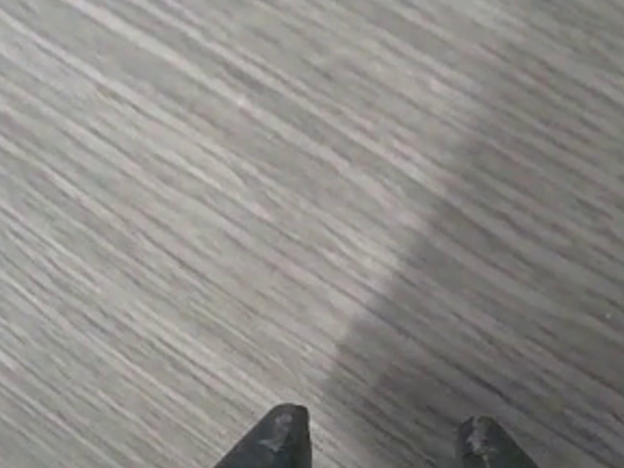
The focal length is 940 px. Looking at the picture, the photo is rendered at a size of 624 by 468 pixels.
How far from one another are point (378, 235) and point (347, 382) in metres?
0.026

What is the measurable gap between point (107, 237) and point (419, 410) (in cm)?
6.7

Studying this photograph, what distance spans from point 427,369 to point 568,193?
0.037 metres

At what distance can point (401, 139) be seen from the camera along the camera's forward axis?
0.500ft

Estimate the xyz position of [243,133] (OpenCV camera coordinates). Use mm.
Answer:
(-11, -17, 165)

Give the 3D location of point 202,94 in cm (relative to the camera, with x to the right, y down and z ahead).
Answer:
(-1.8, -2.4, 16.8)

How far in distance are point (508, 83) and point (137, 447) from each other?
0.098 m

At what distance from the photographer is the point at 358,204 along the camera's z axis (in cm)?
15.7

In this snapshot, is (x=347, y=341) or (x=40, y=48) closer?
(x=347, y=341)

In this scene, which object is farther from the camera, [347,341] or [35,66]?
[35,66]

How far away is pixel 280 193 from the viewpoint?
163mm

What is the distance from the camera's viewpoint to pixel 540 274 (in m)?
0.144

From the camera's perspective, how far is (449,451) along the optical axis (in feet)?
0.505

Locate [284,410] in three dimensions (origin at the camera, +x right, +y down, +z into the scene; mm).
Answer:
(-4, 26, 138)

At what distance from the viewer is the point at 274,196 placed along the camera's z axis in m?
0.164

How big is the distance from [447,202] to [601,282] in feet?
0.090

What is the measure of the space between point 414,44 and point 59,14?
6.9 centimetres

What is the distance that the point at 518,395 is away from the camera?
0.148 metres

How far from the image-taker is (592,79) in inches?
5.45

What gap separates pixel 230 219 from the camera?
0.168 meters

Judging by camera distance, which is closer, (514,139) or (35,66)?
(514,139)
